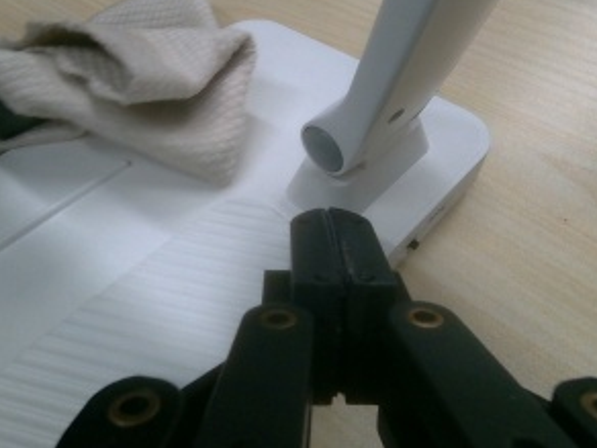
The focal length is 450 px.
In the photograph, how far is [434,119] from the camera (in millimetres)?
146

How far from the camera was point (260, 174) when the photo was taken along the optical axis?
138 millimetres

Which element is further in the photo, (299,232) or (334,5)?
(334,5)

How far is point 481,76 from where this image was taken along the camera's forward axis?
18.8 centimetres

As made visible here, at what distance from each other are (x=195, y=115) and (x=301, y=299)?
0.295ft

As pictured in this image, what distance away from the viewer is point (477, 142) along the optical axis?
0.140m

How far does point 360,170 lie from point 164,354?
60 mm

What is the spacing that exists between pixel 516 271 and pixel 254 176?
0.084 metres

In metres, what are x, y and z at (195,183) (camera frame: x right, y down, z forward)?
(-0.032, -0.013, 0.137)

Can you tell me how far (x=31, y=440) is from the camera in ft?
0.269

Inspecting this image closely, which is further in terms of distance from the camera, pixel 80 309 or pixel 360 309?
pixel 80 309

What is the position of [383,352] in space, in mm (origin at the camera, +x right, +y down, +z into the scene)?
(13, 20, 71)

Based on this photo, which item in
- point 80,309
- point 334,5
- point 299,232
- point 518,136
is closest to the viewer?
point 299,232

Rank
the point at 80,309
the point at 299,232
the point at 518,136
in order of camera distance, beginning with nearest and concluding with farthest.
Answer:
the point at 299,232 < the point at 80,309 < the point at 518,136

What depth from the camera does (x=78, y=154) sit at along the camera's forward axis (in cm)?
14.6

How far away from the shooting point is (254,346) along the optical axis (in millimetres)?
62

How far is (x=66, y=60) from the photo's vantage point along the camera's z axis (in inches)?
5.44

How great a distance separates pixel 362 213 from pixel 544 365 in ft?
0.204

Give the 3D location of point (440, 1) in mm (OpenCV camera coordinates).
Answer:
(21, -33, 65)

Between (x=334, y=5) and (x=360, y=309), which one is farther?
(x=334, y=5)

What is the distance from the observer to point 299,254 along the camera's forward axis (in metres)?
0.083

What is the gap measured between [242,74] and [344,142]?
6.9 centimetres

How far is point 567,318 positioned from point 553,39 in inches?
5.52
